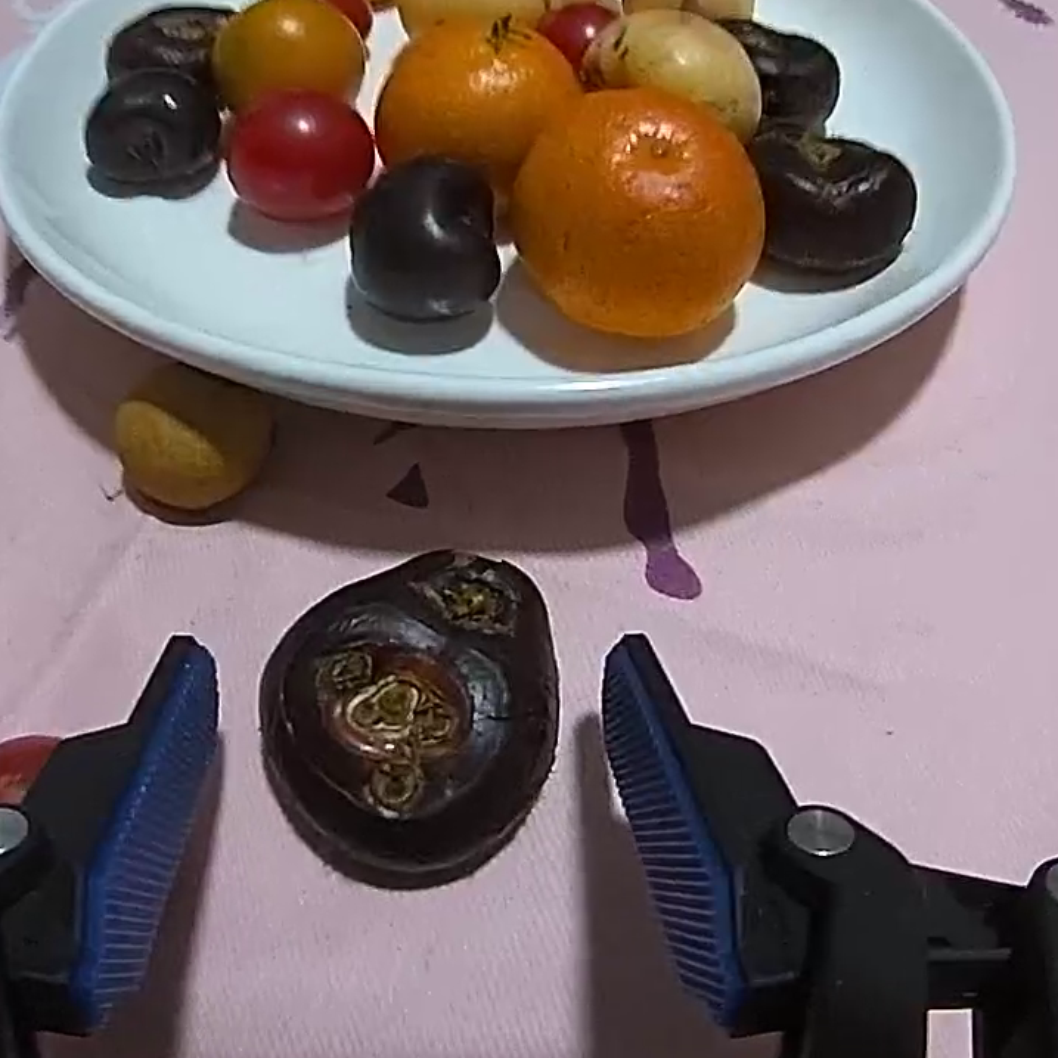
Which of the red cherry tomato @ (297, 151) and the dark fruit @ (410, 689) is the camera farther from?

red cherry tomato

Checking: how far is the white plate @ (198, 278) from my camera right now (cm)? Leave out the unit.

19.3

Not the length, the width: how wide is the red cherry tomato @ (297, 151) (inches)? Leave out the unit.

1.2

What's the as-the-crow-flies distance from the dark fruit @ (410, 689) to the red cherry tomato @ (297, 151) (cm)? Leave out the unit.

11.5

